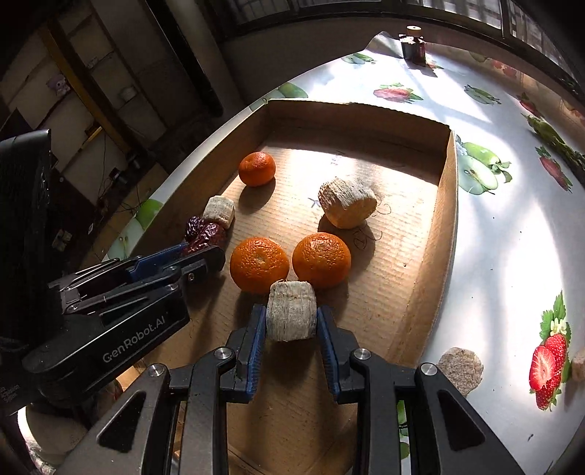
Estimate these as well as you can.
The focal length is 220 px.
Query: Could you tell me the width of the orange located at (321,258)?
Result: Around 3.3 centimetres
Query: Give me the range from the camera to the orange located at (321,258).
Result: Around 12.1 centimetres
